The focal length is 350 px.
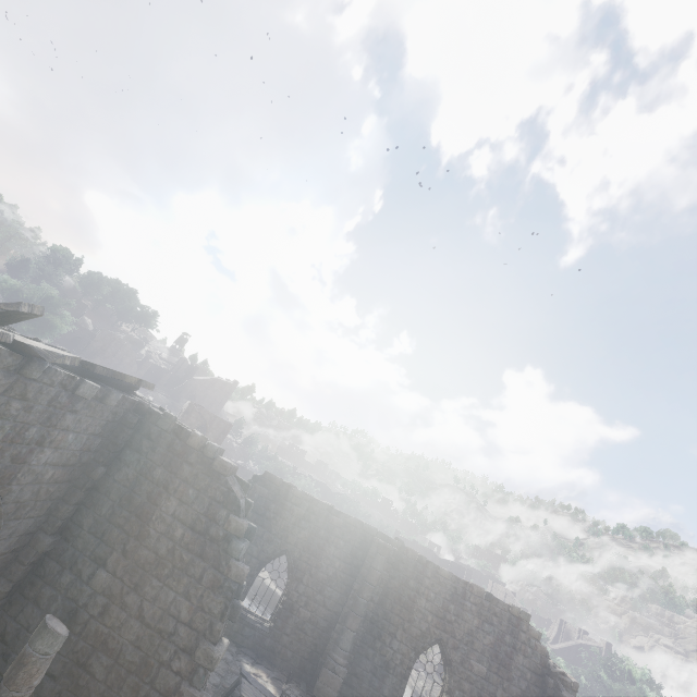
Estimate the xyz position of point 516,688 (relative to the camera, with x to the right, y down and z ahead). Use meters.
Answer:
(7.68, 15.53, 15.90)

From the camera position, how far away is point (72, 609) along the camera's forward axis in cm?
819

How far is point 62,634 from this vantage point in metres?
5.88

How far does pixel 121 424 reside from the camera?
966cm

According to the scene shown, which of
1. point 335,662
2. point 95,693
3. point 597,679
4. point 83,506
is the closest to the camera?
point 95,693

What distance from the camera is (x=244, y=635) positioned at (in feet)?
52.2

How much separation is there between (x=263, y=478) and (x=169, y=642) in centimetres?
1041

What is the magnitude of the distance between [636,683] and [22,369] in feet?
237

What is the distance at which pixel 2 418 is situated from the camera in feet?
21.1

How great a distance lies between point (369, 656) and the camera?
16.0m

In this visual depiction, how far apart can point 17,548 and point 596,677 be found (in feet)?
227

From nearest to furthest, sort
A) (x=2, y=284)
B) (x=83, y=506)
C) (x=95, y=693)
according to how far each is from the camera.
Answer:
(x=95, y=693)
(x=83, y=506)
(x=2, y=284)

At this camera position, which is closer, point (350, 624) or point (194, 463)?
point (194, 463)

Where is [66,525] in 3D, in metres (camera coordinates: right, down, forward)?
(-7.18, 4.51, 8.89)

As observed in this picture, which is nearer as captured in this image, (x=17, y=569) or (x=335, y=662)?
(x=17, y=569)

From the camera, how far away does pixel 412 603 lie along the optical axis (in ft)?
55.3

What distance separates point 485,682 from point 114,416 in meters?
19.4

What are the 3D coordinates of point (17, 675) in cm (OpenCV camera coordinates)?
(-521, 516, 549)

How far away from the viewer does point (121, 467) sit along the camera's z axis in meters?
9.54

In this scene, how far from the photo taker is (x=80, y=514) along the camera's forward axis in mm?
9016

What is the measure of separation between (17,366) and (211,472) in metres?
5.02

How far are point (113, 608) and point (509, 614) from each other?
17310 mm

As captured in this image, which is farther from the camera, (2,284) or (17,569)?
(2,284)
